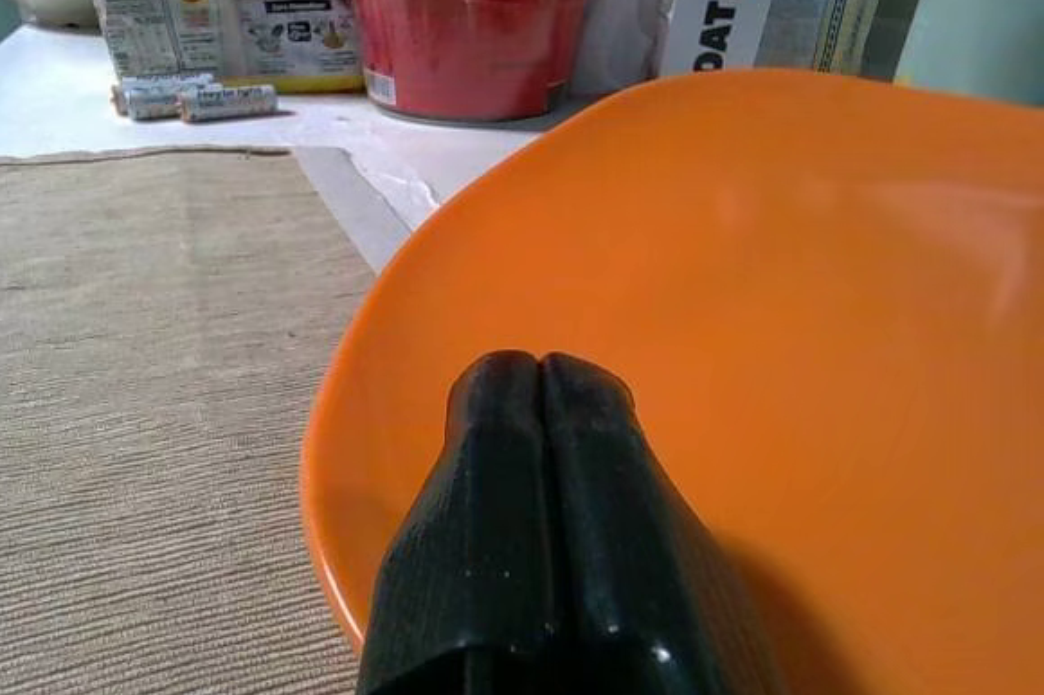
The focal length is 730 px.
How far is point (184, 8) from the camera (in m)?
0.37
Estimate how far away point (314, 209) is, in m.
0.25
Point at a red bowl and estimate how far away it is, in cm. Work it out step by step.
Position in the image: (470, 6)
Edges: (357, 17), (580, 24)
Size in pixels = sqrt((580 - 357)^2 + (24 - 17)^2) = 223 px
Actual size ≈ 10.8 cm
Distance = focal length * actual size / size in pixels = 730 * 10.8 / 223 = 35.4 cm
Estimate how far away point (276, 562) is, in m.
0.12
